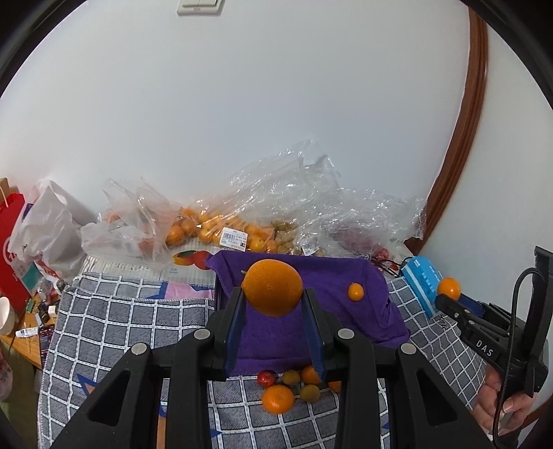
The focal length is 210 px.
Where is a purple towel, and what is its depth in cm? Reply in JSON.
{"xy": [271, 343], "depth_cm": 28.5}
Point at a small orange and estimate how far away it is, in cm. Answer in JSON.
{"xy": [277, 399], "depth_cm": 20.1}
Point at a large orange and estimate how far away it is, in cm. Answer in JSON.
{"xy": [273, 287], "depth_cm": 10.4}
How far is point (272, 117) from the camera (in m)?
0.380
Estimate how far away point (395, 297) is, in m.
0.415
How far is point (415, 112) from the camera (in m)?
0.397
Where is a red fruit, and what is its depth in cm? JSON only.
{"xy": [265, 378], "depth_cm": 22.9}
